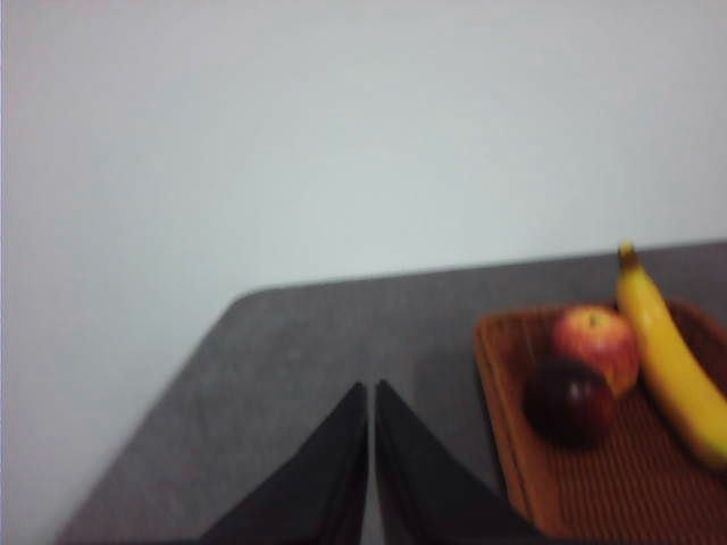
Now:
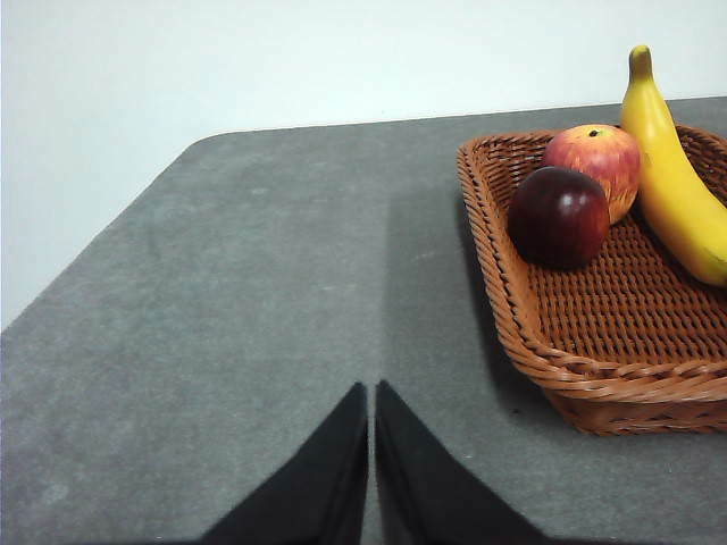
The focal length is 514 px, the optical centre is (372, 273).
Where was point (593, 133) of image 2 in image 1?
[592, 322]
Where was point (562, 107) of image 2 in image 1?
[567, 257]
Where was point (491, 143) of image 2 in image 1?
[503, 321]
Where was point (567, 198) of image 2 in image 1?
[574, 389]
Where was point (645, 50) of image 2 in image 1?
[631, 249]
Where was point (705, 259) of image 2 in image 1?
[706, 444]
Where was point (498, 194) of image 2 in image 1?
[513, 367]
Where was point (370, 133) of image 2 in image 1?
[393, 287]
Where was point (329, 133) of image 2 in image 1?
[356, 287]
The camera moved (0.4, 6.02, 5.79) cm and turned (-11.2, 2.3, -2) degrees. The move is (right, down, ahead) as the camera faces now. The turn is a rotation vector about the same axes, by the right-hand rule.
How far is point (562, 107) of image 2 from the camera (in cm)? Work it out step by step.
Match in image 1: (567, 257)
Lens distortion: small
Without the rotation = (567, 257) rotated by (11.2, -2.3, 2) degrees = (550, 162)
Shift in y = 162 − 107 = 55 px
Pixels from centre = 162 − 273 = -111 px
Depth = (focal length × move down − pixels from centre × move ahead) ÷ shift = (514 × 6.02 − (-111) × 5.79) ÷ 55 = (3094.28 − (-642.69)) ÷ 55 = 3736.97 ÷ 55 = 67.9 cm
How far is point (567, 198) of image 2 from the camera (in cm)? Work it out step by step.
Match in image 1: (574, 389)
Lens distortion: small
Without the rotation = (574, 389) rotated by (11.2, -2.3, 2) degrees = (543, 292)
Shift in y = 292 − 198 = 94 px
Pixels from centre = 292 − 273 = 19 px
Depth = (focal length × move down − pixels from centre × move ahead) ÷ shift = (514 × 6.02 − 19 × 5.79) ÷ 94 = (3094.28 − 110.01) ÷ 94 = 2984.27 ÷ 94 = 31.7 cm
